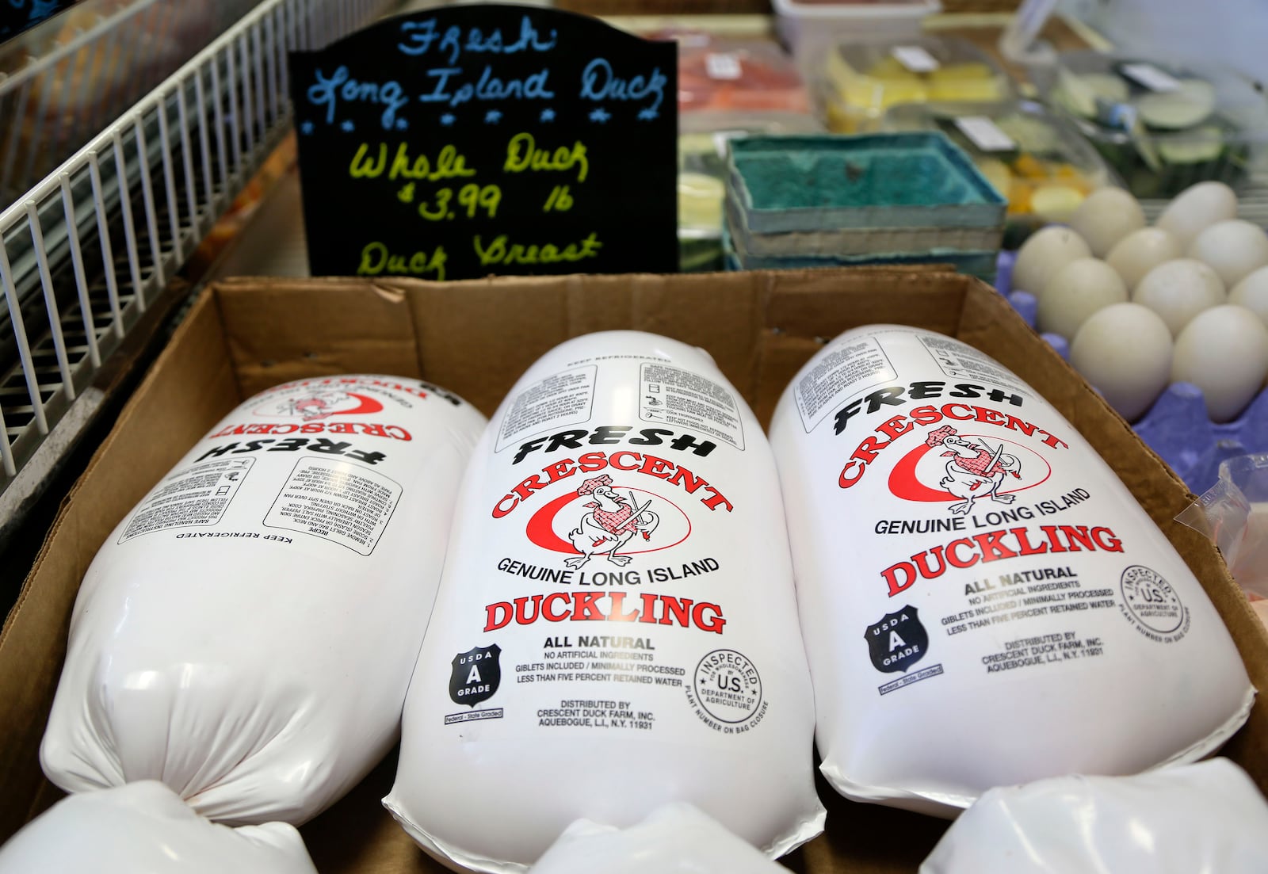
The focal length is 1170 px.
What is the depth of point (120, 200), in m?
0.635
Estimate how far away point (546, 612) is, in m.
0.486
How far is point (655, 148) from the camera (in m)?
0.682
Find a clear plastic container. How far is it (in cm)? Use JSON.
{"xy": [1016, 156], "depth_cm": 92.9}
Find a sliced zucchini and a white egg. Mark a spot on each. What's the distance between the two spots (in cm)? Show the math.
Sliced zucchini: pixel (1087, 92), depth ~ 103.3 cm
White egg: pixel (1125, 359), depth ~ 68.5 cm
Difference in the image plane ~ 28.2 cm
Depth difference = 103.3 - 68.5 = 34.8 cm
Total distance = sqrt(difference in the image plane**2 + depth difference**2) = sqrt(28.2**2 + 34.8**2) = 44.8 cm
